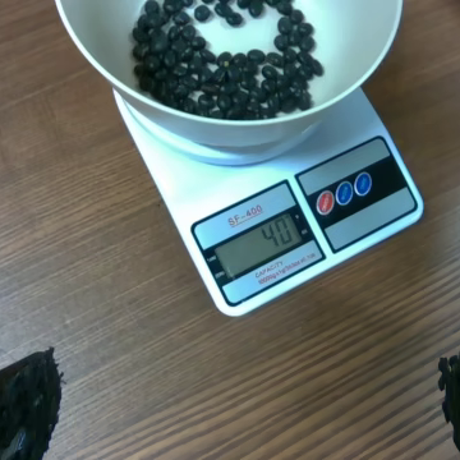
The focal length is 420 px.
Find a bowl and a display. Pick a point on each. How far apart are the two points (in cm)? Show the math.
Bowl: pixel (355, 24), depth ≈ 23.5 cm
Display: pixel (274, 237), depth ≈ 25.5 cm
Offset across the image ≈ 13.0 cm
Depth offset = 25.5 − 23.5 = 2.0 cm
Distance = √(offset across the image² + depth offset²) = √(13.0² + 2.0²) = 13.2 cm
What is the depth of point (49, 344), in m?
0.245
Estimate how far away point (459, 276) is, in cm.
28.3
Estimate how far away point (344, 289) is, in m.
0.272
